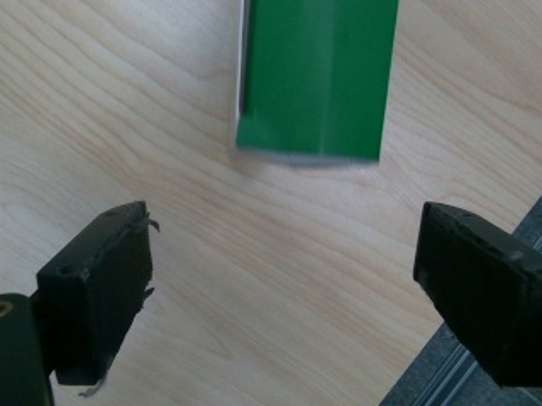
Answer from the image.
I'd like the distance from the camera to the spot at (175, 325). ~212 millimeters
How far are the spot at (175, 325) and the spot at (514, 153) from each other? ~229 millimeters
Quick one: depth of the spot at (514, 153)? ~231 millimeters
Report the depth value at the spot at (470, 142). ~226 millimeters
